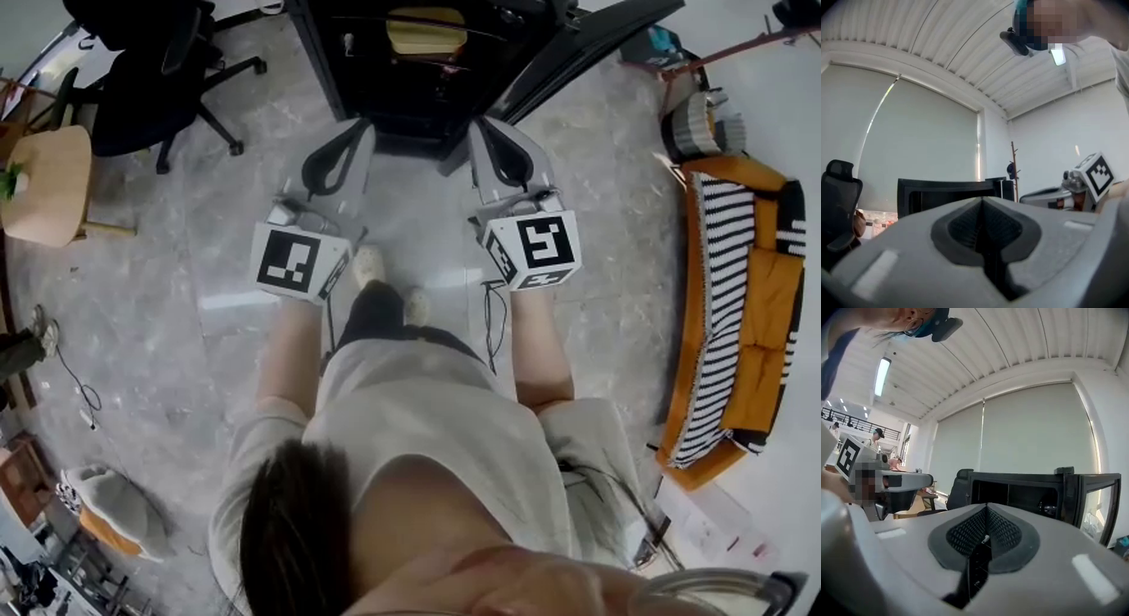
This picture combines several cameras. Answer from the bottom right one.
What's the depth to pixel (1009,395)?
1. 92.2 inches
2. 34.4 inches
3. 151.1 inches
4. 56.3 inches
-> 4.
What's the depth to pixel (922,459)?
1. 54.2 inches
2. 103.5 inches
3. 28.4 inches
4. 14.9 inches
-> 2.
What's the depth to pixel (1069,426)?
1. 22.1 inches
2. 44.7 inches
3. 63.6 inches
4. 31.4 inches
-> 4.
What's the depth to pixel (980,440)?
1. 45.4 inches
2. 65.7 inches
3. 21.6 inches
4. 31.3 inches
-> 2.
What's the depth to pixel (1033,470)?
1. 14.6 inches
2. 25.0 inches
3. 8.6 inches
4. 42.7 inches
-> 4.
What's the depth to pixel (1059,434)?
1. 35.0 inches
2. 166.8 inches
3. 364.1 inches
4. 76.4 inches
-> 1.
